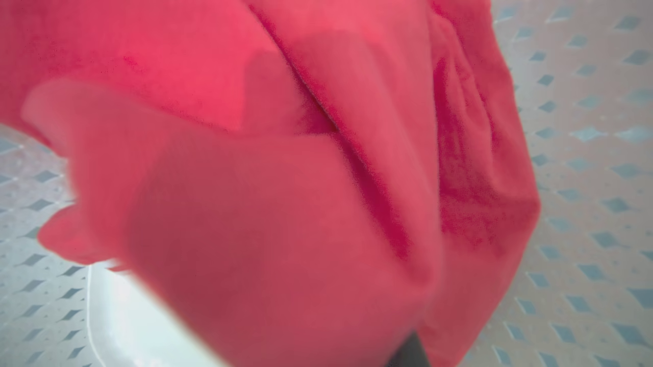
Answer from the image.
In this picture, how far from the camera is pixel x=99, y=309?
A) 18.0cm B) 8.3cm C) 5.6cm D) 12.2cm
D
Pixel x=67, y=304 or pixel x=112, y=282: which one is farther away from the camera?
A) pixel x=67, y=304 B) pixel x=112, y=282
B
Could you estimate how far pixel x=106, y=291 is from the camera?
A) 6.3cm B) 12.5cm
B
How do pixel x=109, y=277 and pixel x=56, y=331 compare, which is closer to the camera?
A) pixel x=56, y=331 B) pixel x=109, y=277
A
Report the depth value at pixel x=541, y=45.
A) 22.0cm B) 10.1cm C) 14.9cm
B
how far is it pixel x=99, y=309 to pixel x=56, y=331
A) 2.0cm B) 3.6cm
A
